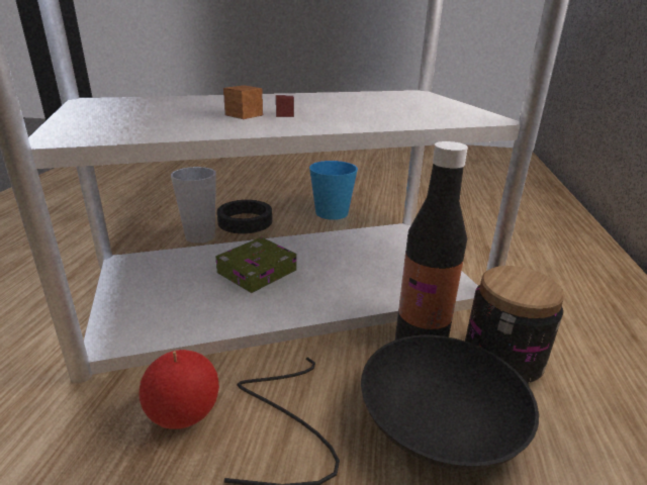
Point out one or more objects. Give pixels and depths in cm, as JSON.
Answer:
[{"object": "cup", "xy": [196, 202], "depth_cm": 69.9}, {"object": "jar", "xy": [517, 317], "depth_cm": 43.7}, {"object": "bowl", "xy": [449, 402], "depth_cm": 44.3}, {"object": "block", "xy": [284, 106], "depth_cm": 48.7}]

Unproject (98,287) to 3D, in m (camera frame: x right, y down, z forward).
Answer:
(-0.289, 0.058, 0.585)

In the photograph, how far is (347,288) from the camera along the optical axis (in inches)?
23.54

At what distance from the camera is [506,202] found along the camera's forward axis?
0.52 meters

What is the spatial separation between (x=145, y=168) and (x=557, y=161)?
999mm

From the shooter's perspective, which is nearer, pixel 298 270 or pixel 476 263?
pixel 298 270

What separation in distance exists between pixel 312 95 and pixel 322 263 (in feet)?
0.77

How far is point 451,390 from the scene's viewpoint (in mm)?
457

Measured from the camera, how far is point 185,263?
64.6cm

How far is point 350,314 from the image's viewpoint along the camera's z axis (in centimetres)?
54.7

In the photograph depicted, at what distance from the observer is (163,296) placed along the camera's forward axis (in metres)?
0.57

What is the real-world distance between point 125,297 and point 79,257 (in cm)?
17.8

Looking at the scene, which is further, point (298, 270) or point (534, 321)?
point (298, 270)

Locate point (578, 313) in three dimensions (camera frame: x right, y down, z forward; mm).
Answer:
(330, 92, 589)

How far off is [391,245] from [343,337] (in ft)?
0.74

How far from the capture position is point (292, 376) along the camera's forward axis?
0.47m

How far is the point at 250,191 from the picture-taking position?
950 mm

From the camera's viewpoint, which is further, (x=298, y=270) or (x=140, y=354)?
(x=298, y=270)
